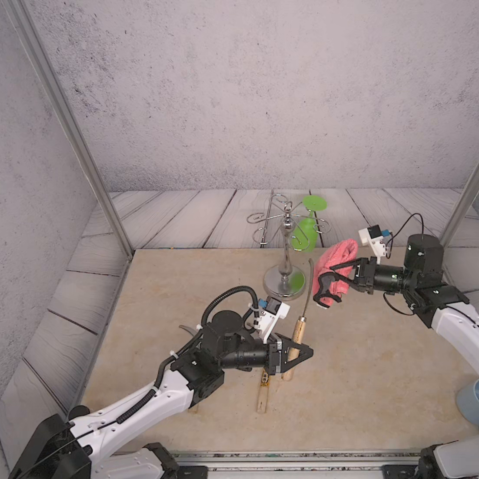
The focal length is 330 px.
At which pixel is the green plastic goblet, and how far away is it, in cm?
(307, 228), 100.7 cm
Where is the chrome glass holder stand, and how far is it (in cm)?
(285, 279), 111.4 cm
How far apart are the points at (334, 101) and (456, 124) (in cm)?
35.6
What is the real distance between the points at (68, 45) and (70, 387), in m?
0.871
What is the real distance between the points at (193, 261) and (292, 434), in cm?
68.6
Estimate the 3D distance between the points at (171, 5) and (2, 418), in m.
0.951
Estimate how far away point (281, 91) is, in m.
0.859
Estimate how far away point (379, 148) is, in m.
0.978
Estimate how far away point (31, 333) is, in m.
0.758
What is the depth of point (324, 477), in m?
0.759
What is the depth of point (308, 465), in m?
0.780
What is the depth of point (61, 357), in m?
0.866
